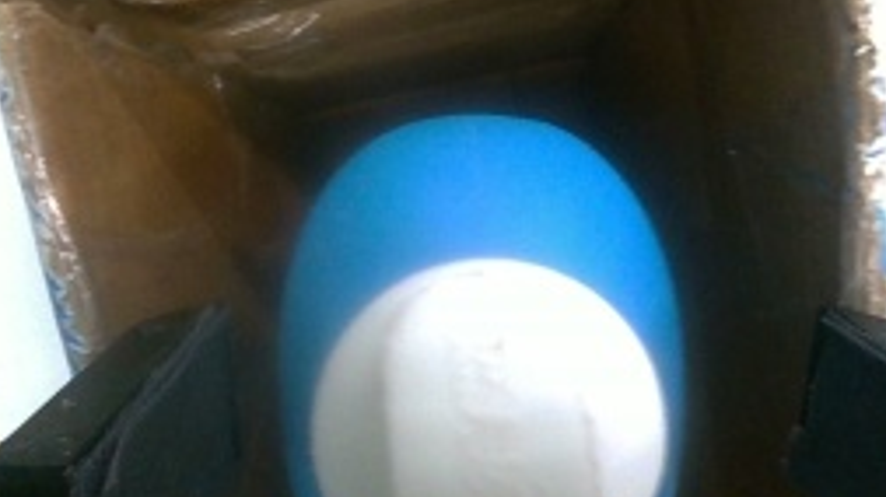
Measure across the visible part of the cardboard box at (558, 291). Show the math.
Actual span ≈ 9.9 cm
Edge pixels: (56, 294), (879, 290)
Span in the image = √((879 − 56)² + (294 − 290)²) = 823 px
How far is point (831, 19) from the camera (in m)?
0.089
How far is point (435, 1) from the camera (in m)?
0.156
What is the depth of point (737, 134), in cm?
12.0
